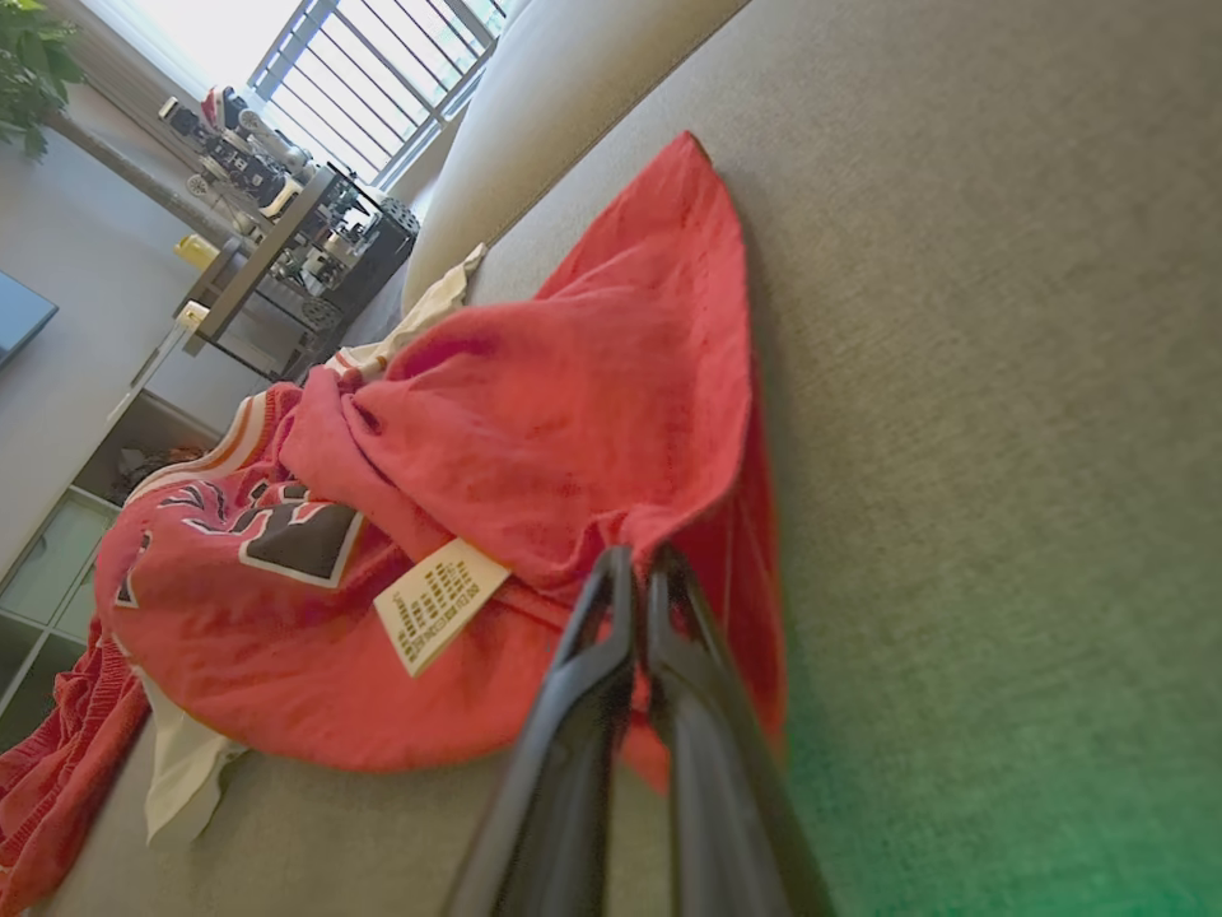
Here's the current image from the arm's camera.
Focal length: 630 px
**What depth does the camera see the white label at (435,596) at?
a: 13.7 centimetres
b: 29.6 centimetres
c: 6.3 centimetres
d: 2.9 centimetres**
a

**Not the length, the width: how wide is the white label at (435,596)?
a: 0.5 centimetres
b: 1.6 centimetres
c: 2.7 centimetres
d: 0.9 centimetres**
c

